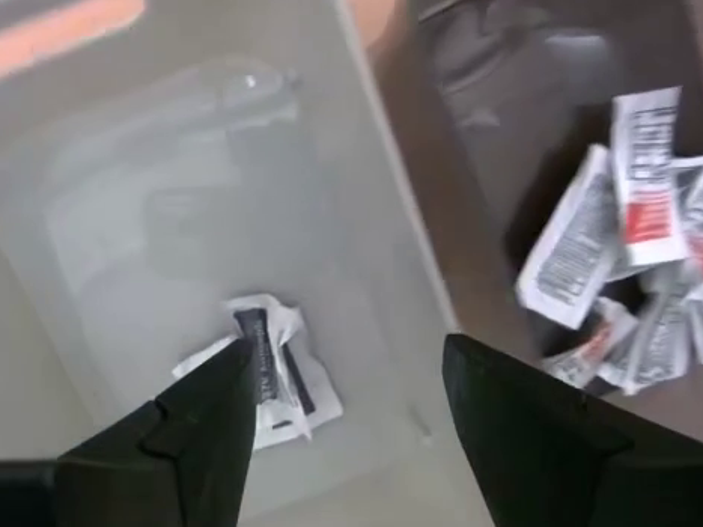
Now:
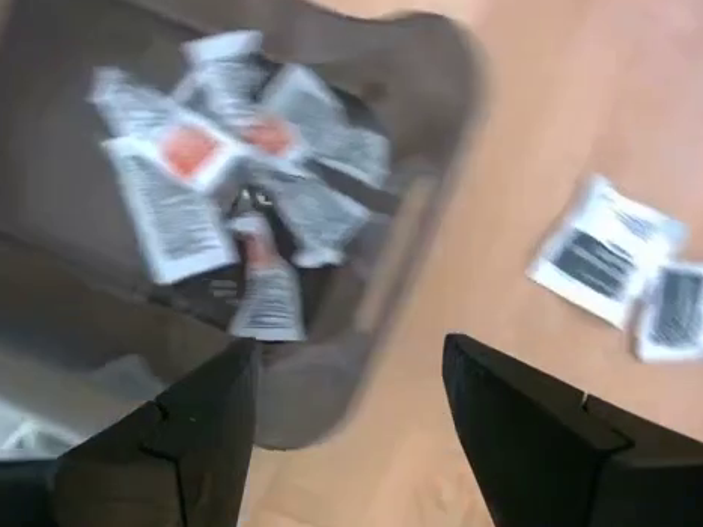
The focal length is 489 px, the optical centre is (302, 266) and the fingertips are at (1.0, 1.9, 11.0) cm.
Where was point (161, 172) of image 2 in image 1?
[617, 210]
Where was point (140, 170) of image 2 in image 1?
[599, 190]
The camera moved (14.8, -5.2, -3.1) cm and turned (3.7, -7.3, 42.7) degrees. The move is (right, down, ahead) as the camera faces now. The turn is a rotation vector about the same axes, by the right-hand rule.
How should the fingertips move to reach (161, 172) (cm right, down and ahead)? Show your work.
Same point in image 1: (617, 210)
Lens distortion: small
Corrected for the turn = (617, 210) rotated by (-3.7, 7.3, -42.7) degrees = (577, 2)
Shift in x = 577 - 161 = 416 px
Pixels from centre = 577 - 302 = 275 px
Depth = (focal length · move right - pixels from centre · move ahead) / shift = (489 · 14.8 - 275 · (-3.1)) / 416 = (7237.2 - (-852.5)) / 416 = 8089.7 / 416 = 19.4 cm
Right of the camera = (x - centre x) · depth / focal length = (161 - 302) · 19.4 / 489 = -5.6 cm
Down from the camera = (y - centre y) · depth / focal length = (172 - 266) · 19.4 / 489 = -3.7 cm
Offset = (right, down, depth) - fingertips = (-5.6, -3.7, 19.4) - (1.0, 1.9, 11.0) = (-6.6, -5.6, 8.4) cm
Is that point where the fingertips would close? no
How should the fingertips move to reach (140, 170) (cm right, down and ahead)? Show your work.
Same point in image 1: (599, 190)
Lens distortion: small
Corrected for the turn = (599, 190) rotated by (-3.7, 7.3, -42.7) degrees = (547, 2)
Shift in x = 547 - 140 = 407 px
Pixels from centre = 547 - 302 = 245 px
Depth = (focal length · move right - pixels from centre · move ahead) / shift = (489 · 14.8 - 245 · (-3.1)) / 407 = (7237.2 - (-759.5)) / 407 = 7996.7 / 407 = 19.6 cm
Right of the camera = (x - centre x) · depth / focal length = (140 - 302) · 19.6 / 489 = -6.5 cm
Down from the camera = (y - centre y) · depth / focal length = (170 - 266) · 19.6 / 489 = -3.8 cm
Offset = (right, down, depth) - fingertips = (-6.5, -3.8, 19.6) - (1.0, 1.9, 11.0) = (-7.5, -5.7, 8.6) cm
Is that point where the fingertips would close? no
